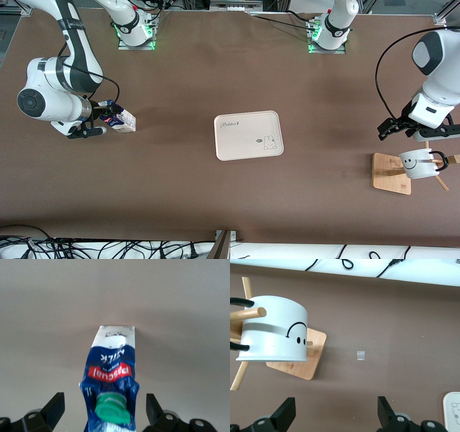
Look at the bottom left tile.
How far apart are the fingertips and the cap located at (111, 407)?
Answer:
3.8 cm
